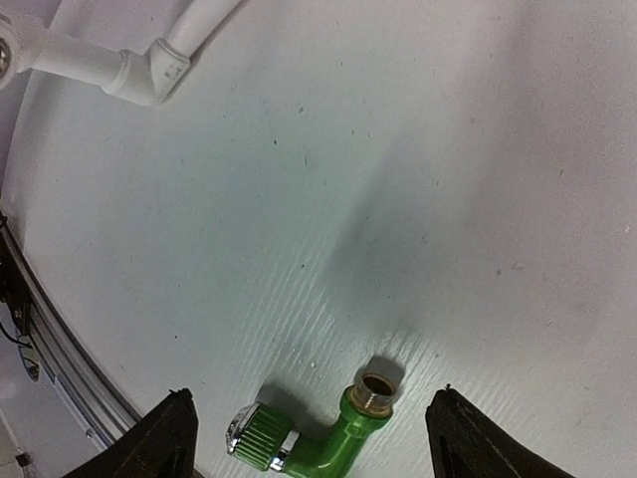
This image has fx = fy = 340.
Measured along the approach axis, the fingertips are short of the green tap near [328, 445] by 1.3 in.
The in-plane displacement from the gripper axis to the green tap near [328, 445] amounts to 0.3 in right and 3.2 in down.
